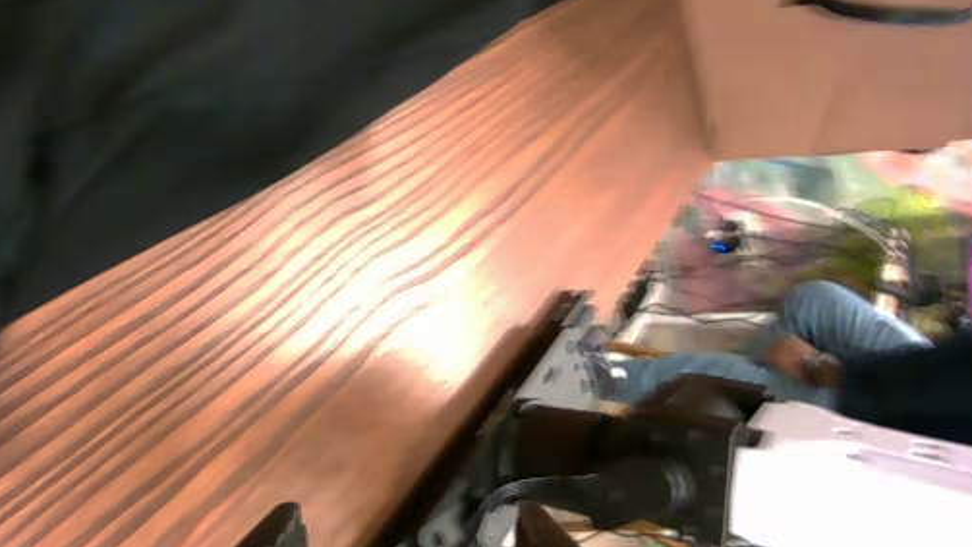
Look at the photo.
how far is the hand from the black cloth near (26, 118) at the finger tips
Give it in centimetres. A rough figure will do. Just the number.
22
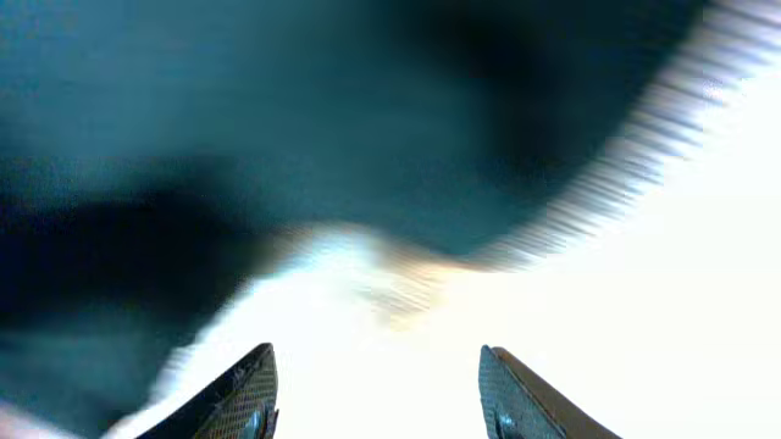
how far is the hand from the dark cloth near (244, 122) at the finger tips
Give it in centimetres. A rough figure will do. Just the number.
7
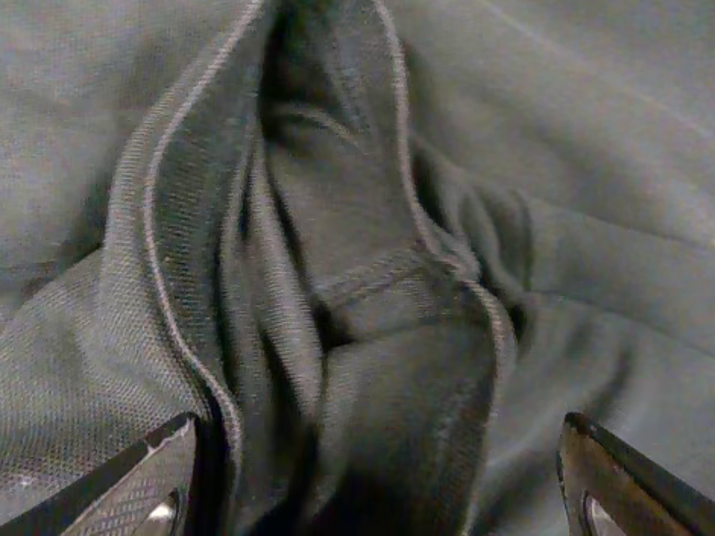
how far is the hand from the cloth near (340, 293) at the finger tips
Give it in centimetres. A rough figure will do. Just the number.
4
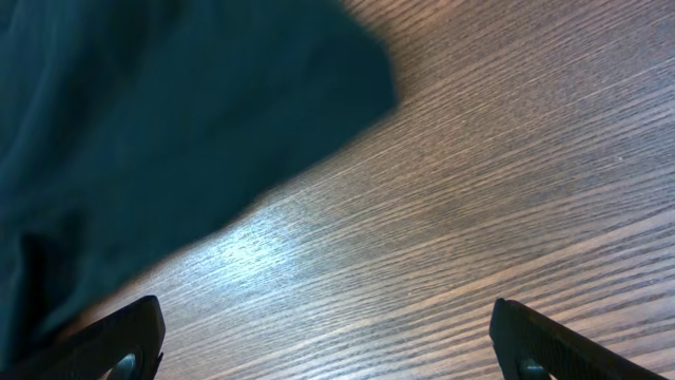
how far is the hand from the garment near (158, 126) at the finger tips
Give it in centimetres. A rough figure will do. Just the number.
19
